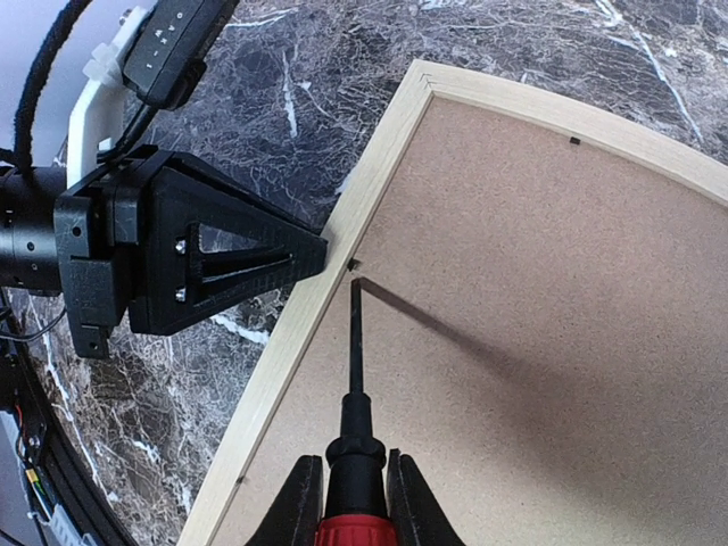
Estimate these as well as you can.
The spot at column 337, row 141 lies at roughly 0.220 m from the camera.
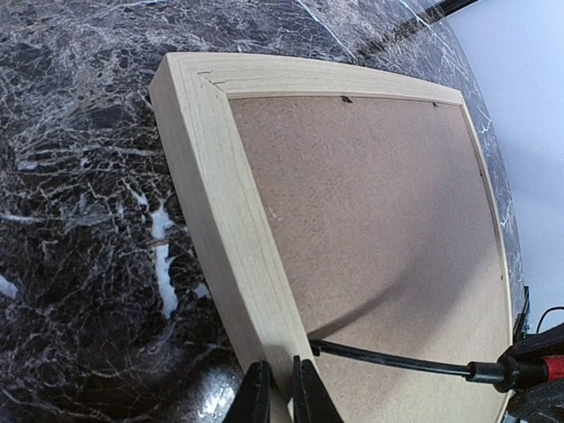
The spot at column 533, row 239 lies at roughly 0.526 m from the camera.
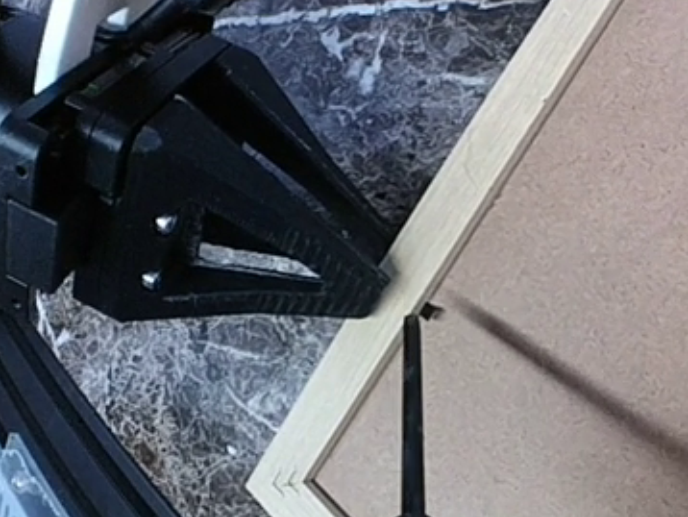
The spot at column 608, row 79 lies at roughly 0.172 m from the camera.
